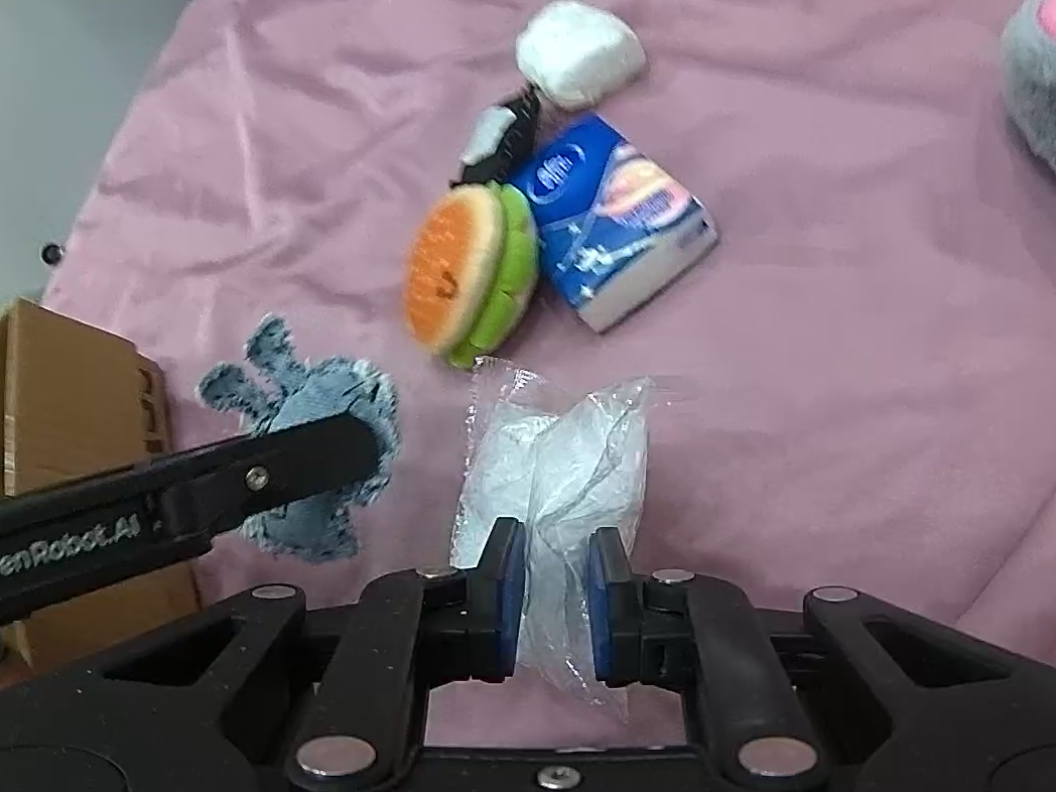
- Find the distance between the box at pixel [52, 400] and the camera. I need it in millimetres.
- Approximately 273 mm.
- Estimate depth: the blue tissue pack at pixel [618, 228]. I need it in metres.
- Approximately 0.236 m.
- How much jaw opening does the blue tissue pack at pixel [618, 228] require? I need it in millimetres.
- Approximately 51 mm.
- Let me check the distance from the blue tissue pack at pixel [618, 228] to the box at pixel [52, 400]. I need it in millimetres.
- Approximately 248 mm.
